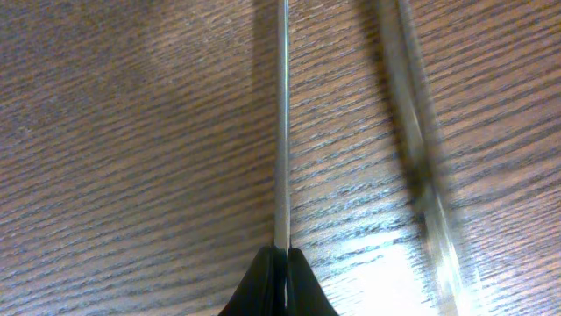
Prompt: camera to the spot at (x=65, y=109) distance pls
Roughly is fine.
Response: About 9 cm from the camera.

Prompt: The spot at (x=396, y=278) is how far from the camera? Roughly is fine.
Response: Close to 10 cm.

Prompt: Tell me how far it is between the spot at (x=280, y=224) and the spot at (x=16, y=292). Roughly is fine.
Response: Close to 9 cm.

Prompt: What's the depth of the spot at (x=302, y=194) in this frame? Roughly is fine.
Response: 10 cm, roughly.

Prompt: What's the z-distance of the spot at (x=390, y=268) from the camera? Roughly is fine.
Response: The spot at (x=390, y=268) sits about 10 cm away.

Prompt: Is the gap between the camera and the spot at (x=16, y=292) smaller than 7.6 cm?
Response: No

